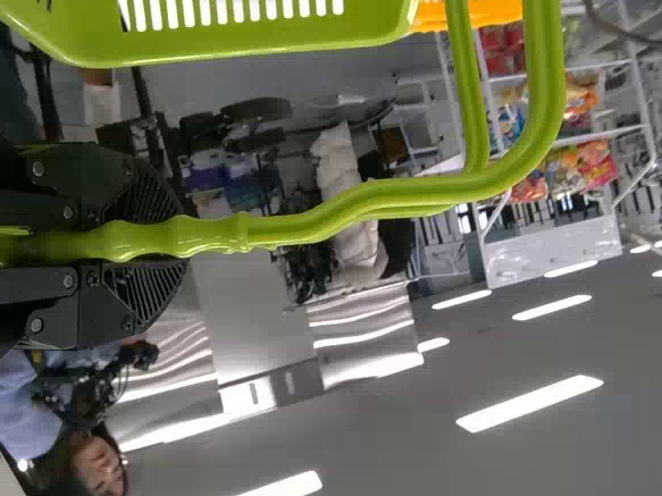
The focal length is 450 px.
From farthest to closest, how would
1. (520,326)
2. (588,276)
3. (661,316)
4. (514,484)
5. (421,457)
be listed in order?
(588,276)
(520,326)
(661,316)
(421,457)
(514,484)

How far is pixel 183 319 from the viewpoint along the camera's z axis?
3850mm

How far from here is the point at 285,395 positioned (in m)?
4.032

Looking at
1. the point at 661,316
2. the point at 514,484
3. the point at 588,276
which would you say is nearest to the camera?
the point at 514,484

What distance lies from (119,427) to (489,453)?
2928mm

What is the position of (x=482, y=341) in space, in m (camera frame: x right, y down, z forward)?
(1.870, 1.155, 5.564)

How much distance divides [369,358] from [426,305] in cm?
448.7

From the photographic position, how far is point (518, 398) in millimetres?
3644

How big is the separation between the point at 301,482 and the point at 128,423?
5.485 feet

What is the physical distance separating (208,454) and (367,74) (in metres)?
3.400

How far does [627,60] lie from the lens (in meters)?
1.822

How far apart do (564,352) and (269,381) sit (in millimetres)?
2982

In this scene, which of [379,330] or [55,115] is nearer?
[55,115]

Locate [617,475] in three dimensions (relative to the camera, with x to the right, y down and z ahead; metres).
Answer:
(1.597, 1.269, 2.507)

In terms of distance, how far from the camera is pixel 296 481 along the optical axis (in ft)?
9.961

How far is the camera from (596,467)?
2.611m

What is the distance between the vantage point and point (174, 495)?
3283mm

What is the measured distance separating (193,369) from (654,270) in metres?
7.250

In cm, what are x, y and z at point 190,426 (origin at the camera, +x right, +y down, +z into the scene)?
(-122.8, 155.7, 385.7)

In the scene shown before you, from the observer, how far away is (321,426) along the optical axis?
3.995m

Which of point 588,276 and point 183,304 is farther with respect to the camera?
point 588,276

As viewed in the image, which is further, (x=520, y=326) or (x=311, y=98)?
(x=520, y=326)

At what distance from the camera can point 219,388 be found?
3921 millimetres
